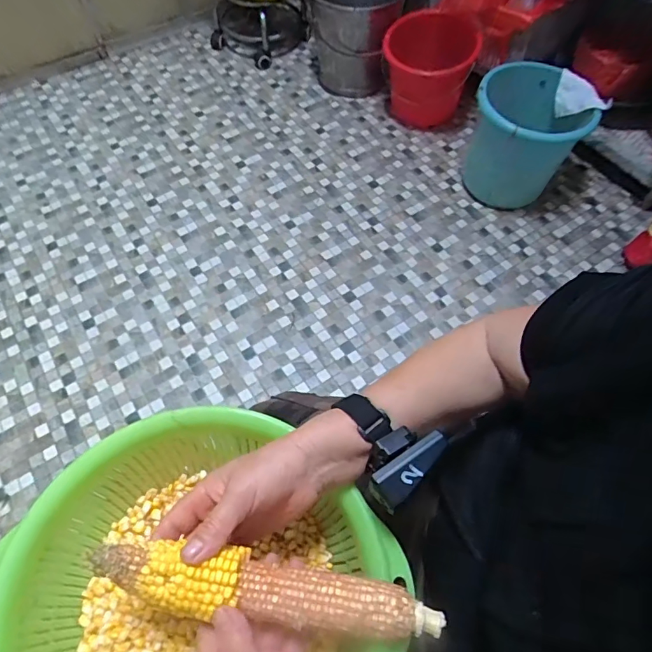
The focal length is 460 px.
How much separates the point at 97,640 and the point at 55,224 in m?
1.210

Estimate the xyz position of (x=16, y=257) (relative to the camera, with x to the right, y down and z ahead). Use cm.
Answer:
(-84.6, -18.7, 126.3)

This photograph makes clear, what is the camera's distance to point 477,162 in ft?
4.731

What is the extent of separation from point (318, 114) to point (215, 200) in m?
0.487

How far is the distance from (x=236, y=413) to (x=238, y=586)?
151 millimetres

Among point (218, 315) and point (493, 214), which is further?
point (493, 214)

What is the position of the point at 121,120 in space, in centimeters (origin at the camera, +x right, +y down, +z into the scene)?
(-67.8, -68.0, 153.2)

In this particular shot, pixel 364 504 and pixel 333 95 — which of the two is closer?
pixel 364 504

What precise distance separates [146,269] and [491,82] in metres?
1.018

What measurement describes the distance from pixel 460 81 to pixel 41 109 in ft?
4.527

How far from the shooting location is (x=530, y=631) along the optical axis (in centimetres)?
28.3

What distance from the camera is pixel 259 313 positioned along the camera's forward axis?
1180 millimetres

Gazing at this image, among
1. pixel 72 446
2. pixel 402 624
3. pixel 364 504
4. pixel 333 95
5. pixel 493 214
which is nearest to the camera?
pixel 402 624

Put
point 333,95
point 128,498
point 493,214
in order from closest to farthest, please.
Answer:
point 128,498, point 493,214, point 333,95

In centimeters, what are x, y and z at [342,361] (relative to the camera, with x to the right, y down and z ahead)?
(4.0, 8.6, 110.8)

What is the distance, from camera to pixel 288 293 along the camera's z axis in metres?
1.209

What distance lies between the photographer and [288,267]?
1.249 metres

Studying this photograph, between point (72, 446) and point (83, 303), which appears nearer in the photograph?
point (72, 446)

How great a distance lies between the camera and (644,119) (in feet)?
4.259

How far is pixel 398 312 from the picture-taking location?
1179mm

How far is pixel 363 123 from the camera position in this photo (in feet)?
4.990

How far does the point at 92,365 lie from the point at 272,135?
0.904 m

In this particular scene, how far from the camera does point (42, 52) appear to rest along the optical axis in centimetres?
164.1
